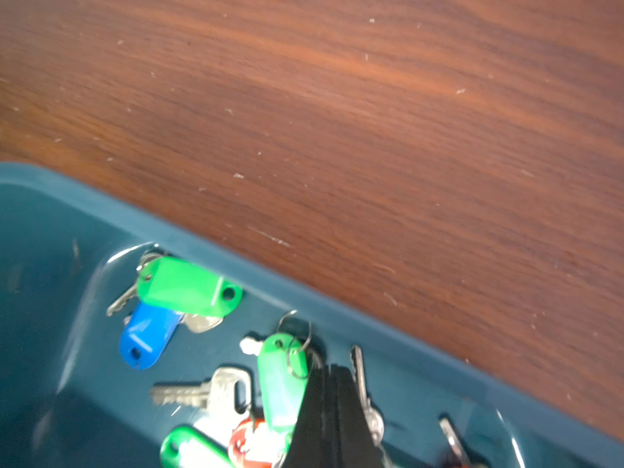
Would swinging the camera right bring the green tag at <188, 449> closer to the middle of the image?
No.

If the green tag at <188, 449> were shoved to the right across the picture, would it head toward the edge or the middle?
The middle.

